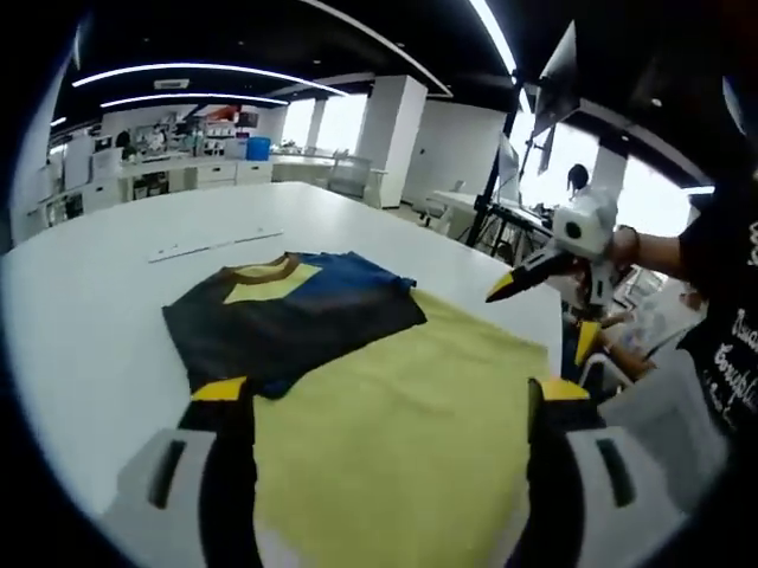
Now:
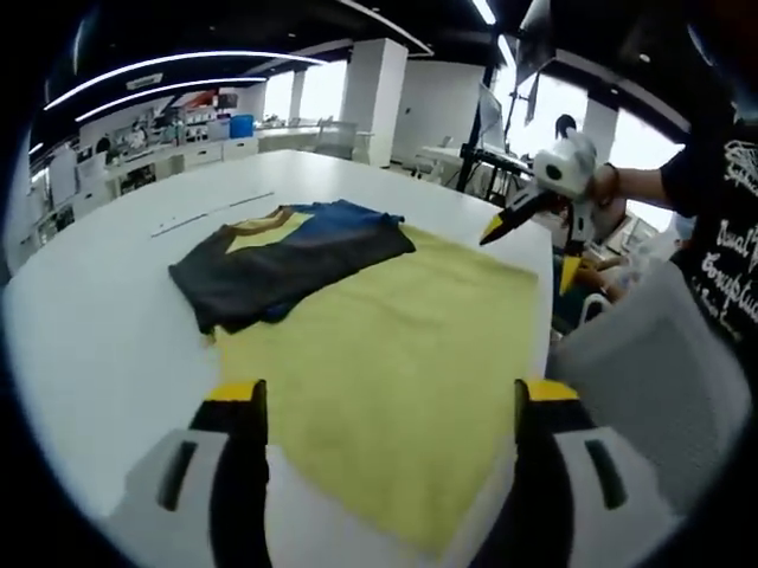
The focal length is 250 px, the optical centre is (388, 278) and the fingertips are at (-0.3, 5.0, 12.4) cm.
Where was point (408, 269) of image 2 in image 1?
[417, 344]
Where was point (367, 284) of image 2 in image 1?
[374, 361]
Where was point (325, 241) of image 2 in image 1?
[331, 304]
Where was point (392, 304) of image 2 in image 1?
[399, 387]
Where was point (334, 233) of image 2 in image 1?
[341, 294]
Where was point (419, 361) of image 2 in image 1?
[424, 453]
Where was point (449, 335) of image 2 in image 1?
[456, 423]
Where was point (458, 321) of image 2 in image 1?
[467, 407]
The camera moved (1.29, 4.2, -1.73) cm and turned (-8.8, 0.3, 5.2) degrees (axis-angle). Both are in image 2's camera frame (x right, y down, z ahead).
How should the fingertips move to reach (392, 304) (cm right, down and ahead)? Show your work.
In image 1: (399, 387)
Lens distortion: too large to triangulate
Depth ≈ 25.3 cm
Right of the camera = (x − centre x) × depth / focal length = (392 − 388) × 25.3 / 250 = 0.4 cm
Down from the camera = (y − centre y) × depth / focal length = (304 − 278) × 25.3 / 250 = 2.6 cm
From the fingertips = (right, down, depth) − fingertips = (0.4, 2.6, 25.3) − (-0.3, 5.0, 12.4) = (0.7, -2.4, 12.9) cm
Between the fingers? no
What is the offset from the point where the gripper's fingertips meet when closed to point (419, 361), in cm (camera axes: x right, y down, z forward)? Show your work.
In image 1: (424, 453)
Lens distortion: too large to triangulate
Depth ≈ 19.8 cm
Right of the camera ≈ 2.6 cm
Down from the camera ≈ 6.9 cm
From the fingertips = (right, down, depth) − fingertips = (2.6, 6.9, 19.8) − (-0.3, 5.0, 12.4) = (2.9, 1.9, 7.4) cm
Between the fingers? no
